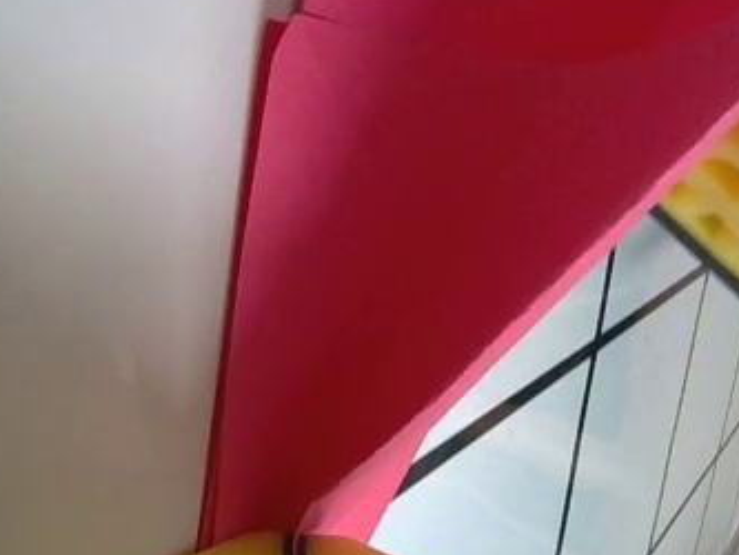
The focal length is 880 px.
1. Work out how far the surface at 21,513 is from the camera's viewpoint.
6.6 centimetres
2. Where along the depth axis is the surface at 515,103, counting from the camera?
8.5 centimetres
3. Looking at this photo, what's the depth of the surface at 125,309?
7.1 centimetres
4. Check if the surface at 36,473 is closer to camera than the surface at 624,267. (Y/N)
Y
